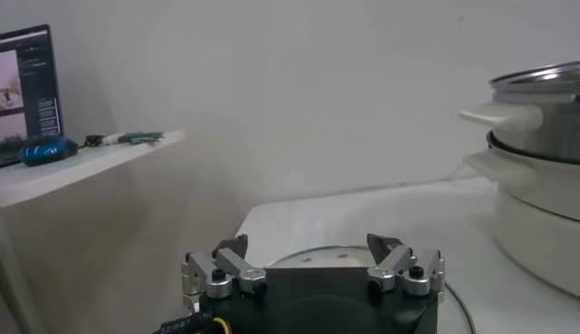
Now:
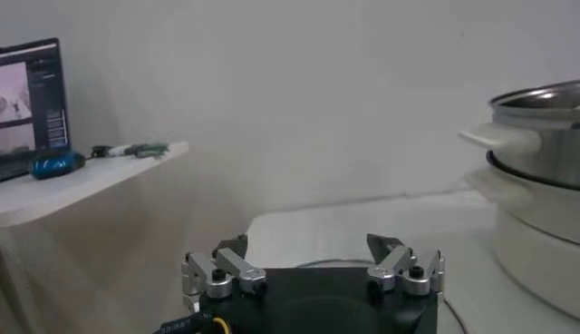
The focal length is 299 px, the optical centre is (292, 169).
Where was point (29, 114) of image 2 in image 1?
[20, 104]
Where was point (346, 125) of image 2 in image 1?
[344, 113]
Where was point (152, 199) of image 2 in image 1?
[148, 191]
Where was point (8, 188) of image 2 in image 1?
out of view
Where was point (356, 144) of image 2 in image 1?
[354, 133]
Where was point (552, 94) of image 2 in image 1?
[552, 76]
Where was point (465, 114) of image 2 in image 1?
[464, 101]
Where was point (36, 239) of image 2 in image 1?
[30, 233]
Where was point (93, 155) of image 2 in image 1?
[86, 144]
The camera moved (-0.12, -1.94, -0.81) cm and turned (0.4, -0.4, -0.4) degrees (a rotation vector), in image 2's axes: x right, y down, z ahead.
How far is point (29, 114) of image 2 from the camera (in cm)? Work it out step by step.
In image 1: (20, 104)
Lens distortion: small
With the camera's turn undone = (20, 104) rotated by (-0.4, 0.4, 0.4) degrees = (25, 105)
Parallax in y = 105 - 114 = -9 px, too small to triangulate
Depth ≈ 62.6 cm
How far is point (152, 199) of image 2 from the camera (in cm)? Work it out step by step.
In image 1: (148, 191)
Lens distortion: small
With the camera's turn undone = (148, 191) rotated by (-0.4, 0.4, 0.4) degrees = (150, 192)
Parallax in y = 192 - 199 = -7 px, too small to triangulate
Depth ≈ 76.8 cm
